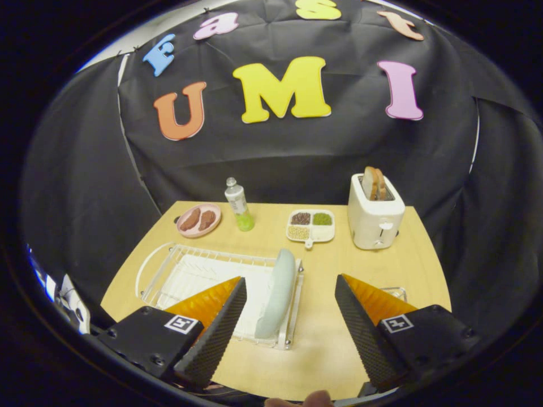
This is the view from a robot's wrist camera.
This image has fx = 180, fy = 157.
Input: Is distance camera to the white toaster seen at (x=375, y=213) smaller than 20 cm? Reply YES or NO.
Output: NO
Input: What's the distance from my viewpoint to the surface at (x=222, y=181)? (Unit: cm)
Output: About 85.0 cm
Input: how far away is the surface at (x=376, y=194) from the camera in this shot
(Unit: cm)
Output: About 45.6 cm
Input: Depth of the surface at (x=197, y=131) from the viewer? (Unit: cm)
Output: About 71.3 cm
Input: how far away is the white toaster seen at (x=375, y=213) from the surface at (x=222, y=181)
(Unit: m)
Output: About 0.685 m
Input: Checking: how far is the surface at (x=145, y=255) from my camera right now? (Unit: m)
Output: About 0.597 m
